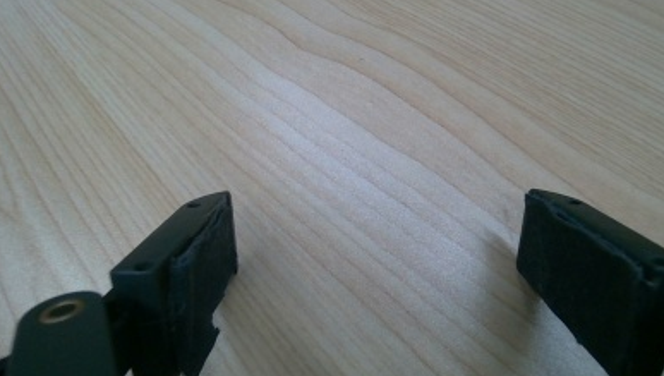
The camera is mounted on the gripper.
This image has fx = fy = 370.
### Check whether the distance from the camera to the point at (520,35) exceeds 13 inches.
No

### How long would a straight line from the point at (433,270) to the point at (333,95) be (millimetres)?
About 69 millimetres.

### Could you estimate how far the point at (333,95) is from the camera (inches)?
It's 5.2 inches away.

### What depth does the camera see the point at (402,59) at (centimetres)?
14.0 centimetres, roughly.

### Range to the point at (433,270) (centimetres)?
Close to 10.1 centimetres.

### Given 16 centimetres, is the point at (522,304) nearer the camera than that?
Yes

